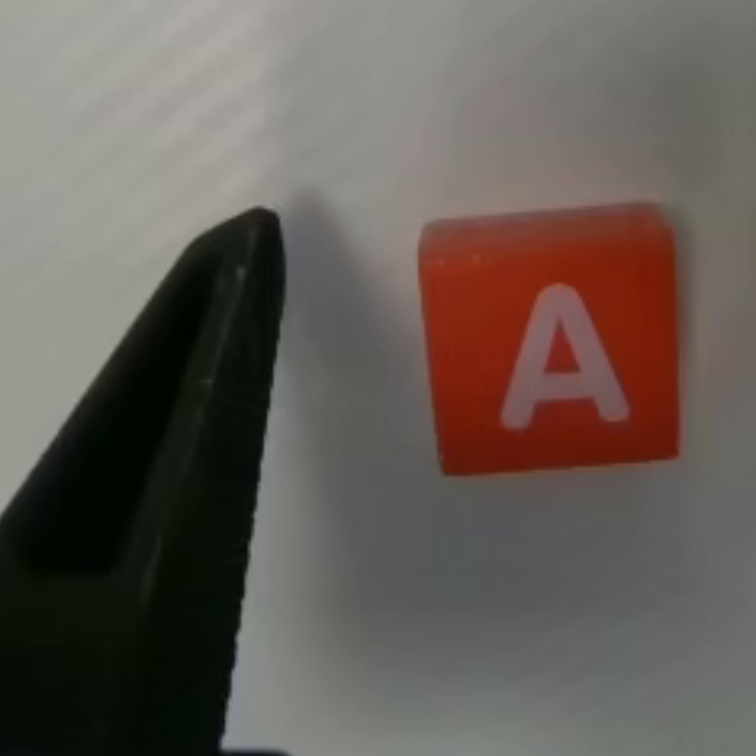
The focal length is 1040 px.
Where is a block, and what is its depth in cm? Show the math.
Location: (545, 281)
Edge pixels: (425, 350), (675, 329)
Apparent span = sqrt((675 - 425)^2 + (350 - 329)^2) = 251 px
True span: about 2.9 cm
Distance = focal length * true span / apparent span = 1040 * 2.9 / 251 = 12.0 cm
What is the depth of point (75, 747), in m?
0.066
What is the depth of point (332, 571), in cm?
14.9
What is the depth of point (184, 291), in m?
0.110
